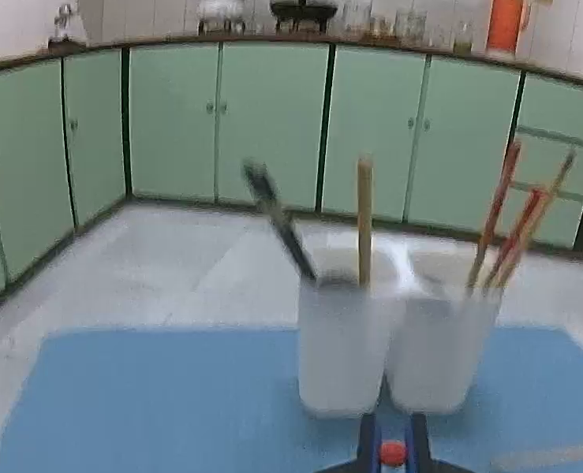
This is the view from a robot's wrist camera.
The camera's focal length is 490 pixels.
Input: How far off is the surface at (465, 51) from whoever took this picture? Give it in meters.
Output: 1.704m
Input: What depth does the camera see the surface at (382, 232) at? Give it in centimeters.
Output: 202.1cm
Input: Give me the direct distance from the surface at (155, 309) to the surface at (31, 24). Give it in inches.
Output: 64.2in
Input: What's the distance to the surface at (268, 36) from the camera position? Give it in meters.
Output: 1.863m
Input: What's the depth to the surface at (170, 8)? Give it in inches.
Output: 95.6in
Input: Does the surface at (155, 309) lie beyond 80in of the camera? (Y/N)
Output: N
